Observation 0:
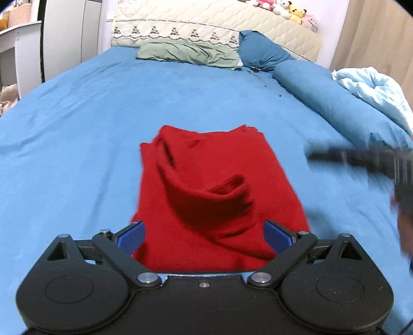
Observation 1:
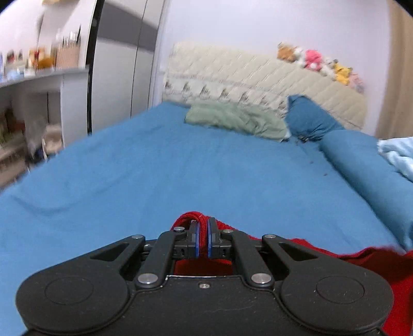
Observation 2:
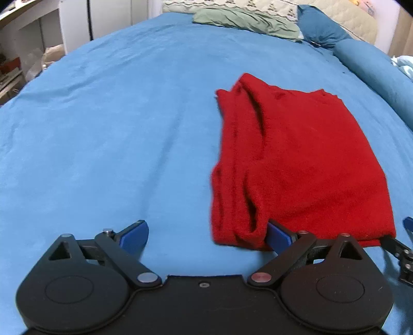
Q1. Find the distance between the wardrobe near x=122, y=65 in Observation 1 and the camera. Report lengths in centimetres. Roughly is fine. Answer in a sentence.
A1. It's 111 centimeters away.

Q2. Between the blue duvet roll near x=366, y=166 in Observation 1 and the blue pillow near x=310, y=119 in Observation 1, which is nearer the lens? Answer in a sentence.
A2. I'd say the blue duvet roll.

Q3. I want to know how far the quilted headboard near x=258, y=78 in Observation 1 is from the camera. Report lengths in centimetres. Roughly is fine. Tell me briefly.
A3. Somewhere near 144 centimeters.

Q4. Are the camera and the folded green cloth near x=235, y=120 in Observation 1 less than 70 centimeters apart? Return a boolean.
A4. false

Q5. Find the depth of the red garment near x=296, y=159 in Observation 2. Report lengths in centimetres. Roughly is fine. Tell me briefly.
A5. 17 centimeters from the camera.

